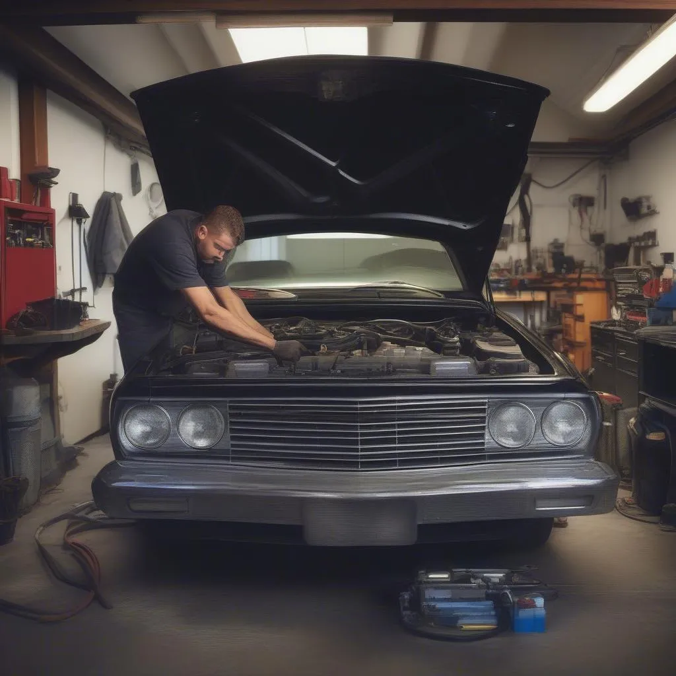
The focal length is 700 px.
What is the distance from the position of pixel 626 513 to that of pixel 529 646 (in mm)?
1474

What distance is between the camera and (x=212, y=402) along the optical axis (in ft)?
7.05

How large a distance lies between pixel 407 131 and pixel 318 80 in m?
0.46

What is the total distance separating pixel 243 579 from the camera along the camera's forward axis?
247 cm

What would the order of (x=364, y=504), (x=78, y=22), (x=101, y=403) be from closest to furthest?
1. (x=364, y=504)
2. (x=78, y=22)
3. (x=101, y=403)

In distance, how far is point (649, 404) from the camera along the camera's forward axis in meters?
3.29

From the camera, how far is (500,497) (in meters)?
2.00

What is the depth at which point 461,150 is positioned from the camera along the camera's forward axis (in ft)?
9.34

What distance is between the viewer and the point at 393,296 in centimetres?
318

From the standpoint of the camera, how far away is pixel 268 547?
9.01 ft

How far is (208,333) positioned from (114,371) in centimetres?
328

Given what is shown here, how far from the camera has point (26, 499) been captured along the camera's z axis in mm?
3383

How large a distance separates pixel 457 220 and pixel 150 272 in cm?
140

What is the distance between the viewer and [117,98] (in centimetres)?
564

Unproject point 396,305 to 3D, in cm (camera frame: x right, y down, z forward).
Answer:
(25, -14, 300)

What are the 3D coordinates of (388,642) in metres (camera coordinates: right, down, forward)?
(0.15, 0.88, 2.02)

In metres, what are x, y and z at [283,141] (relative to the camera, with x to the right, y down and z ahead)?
(-0.22, -0.79, 2.81)

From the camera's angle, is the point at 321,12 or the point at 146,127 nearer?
the point at 146,127

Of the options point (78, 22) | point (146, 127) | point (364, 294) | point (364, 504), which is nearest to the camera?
point (364, 504)

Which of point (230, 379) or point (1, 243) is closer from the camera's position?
point (230, 379)

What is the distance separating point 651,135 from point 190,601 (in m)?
6.85

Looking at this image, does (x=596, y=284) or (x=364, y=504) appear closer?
(x=364, y=504)

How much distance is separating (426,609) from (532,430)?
633 mm
